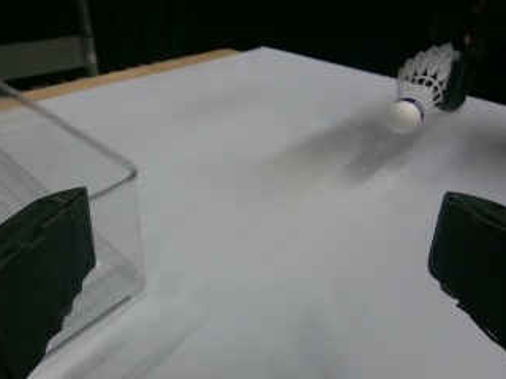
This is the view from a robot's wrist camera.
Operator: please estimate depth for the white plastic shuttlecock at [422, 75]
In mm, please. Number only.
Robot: 287
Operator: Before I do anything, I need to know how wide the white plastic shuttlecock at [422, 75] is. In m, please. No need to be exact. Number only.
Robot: 0.04
